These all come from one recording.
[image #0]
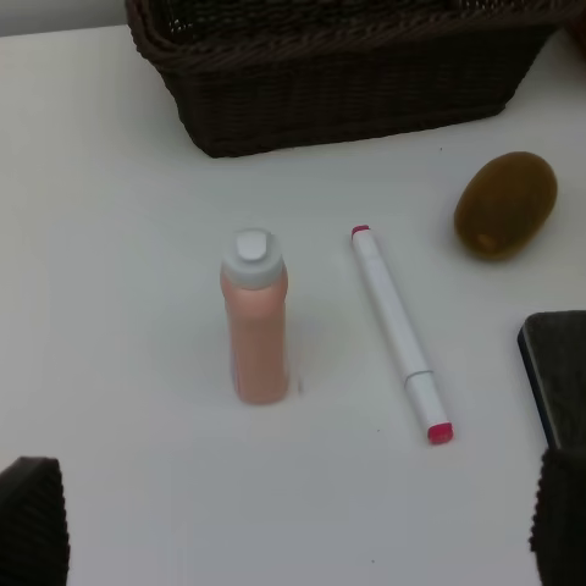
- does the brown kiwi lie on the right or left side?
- right
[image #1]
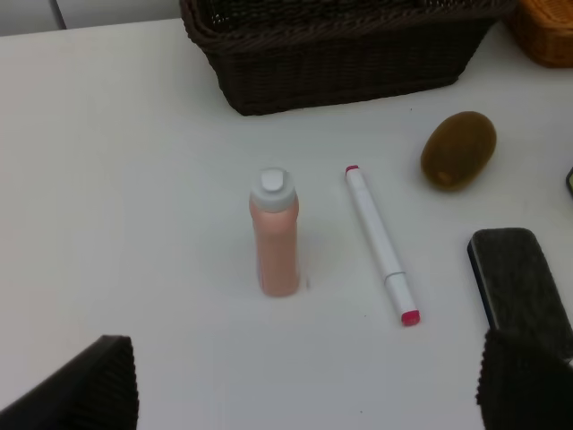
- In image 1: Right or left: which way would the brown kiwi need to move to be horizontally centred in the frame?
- left
